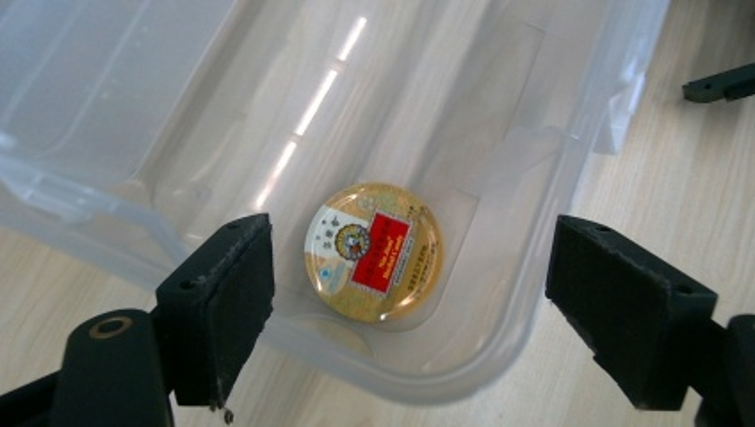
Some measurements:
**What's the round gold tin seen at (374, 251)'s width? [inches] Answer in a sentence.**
The round gold tin seen at (374, 251) is approximately 2.7 inches in width.

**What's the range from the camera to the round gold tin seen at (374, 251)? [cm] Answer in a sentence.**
From the viewpoint of this photo, the round gold tin seen at (374, 251) is 19.3 centimetres away.

